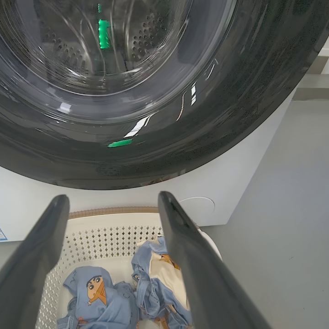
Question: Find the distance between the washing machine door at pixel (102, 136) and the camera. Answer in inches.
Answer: 11.8 in

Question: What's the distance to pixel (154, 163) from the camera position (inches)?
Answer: 12.9 in

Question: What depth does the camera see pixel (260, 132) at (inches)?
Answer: 15.6 in

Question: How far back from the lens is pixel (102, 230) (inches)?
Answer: 17.0 in

